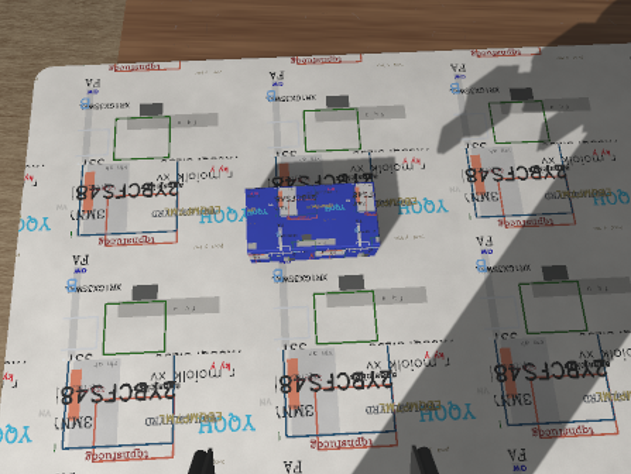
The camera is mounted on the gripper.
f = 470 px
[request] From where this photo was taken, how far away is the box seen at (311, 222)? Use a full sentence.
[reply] From the lens, the box seen at (311, 222) is about 33.7 cm away.
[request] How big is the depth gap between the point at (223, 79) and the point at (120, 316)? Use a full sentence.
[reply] Behind the point at (120, 316), at a greater camera distance, sits the point at (223, 79), by 6.6 cm.
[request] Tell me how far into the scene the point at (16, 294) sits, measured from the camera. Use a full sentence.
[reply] Along the camera's viewing axis, the point at (16, 294) is 34.5 cm out.
